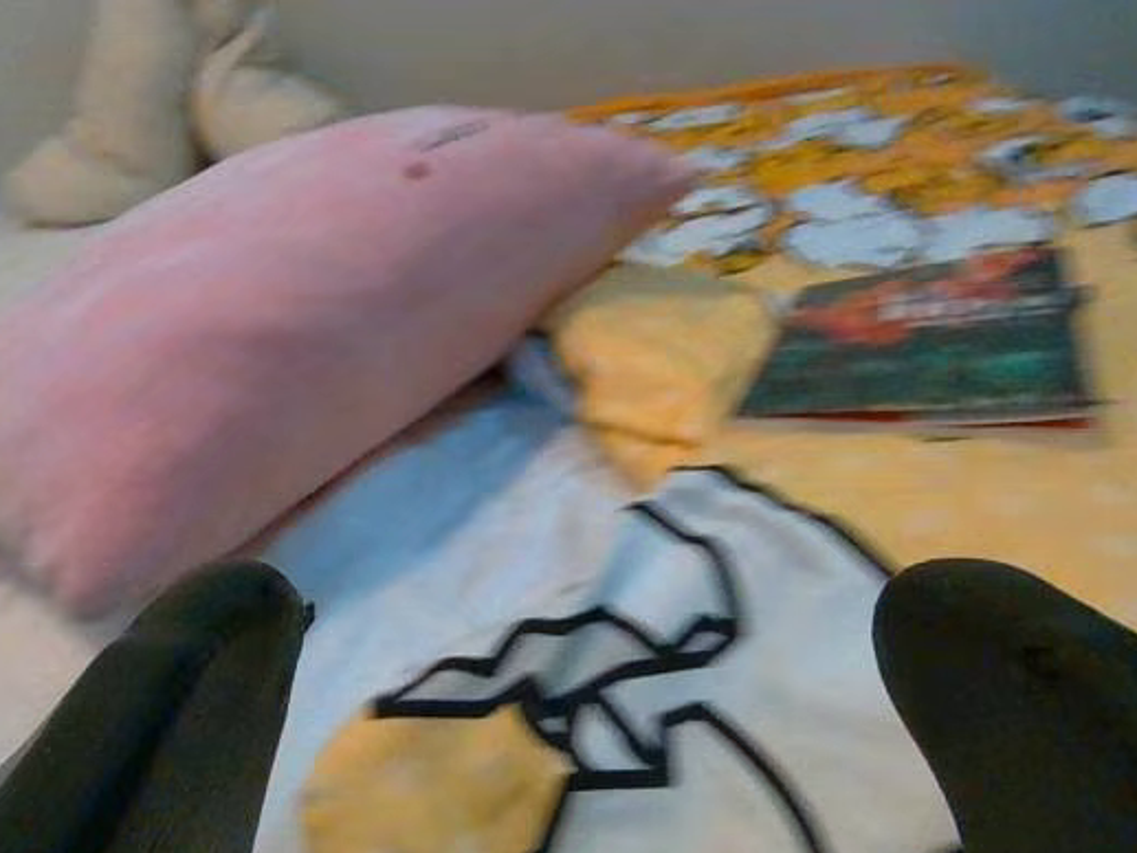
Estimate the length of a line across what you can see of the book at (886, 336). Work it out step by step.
Physical size ~ 13.9 cm
Edges: (779, 336), (1074, 336)
Apparent size = 1074 - 779 = 295 px
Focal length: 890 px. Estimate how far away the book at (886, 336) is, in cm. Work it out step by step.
Depth = focal length * physical size / apparent size = 890 * 13.9 / 295 = 41.9 cm
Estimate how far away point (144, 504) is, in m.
0.304
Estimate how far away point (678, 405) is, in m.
0.421
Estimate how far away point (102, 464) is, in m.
0.305
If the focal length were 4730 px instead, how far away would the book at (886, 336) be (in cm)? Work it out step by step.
Depth = focal length * physical size / apparent size = 4730 * 13.9 / 295 = 222.9 cm
